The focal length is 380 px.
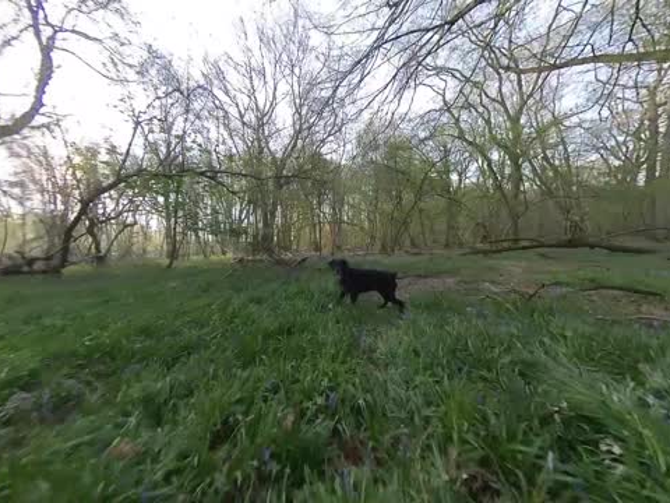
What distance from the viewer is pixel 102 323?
170 inches

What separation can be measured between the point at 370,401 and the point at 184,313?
137 inches

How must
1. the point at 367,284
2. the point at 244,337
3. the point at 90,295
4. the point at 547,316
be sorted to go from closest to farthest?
the point at 244,337, the point at 547,316, the point at 367,284, the point at 90,295

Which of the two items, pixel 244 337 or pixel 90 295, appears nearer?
pixel 244 337

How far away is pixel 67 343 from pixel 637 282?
886cm

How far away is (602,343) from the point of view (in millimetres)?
3078

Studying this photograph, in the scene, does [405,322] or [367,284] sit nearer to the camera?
[405,322]

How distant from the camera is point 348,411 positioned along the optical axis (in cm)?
216

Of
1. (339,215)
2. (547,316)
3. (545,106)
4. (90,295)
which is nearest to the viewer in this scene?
(547,316)

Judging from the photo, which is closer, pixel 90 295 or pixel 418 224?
pixel 90 295

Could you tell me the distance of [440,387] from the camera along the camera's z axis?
2286 millimetres

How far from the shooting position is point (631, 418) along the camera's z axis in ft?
5.27

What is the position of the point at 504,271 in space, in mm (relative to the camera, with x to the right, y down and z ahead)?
(4155, 504, 9918)

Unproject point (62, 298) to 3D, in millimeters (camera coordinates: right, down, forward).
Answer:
(-5470, 936, 7086)

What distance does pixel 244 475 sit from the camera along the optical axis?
153 cm

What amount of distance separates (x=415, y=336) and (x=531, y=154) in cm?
2229

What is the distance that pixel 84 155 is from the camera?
1575 cm

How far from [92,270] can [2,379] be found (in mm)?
13363

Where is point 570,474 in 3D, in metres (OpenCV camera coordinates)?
(0.87, 0.84, 1.53)

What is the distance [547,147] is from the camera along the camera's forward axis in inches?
897

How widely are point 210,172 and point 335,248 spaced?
693 inches

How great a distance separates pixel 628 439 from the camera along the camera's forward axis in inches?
61.3

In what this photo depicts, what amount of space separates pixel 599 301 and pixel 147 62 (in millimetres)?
14232
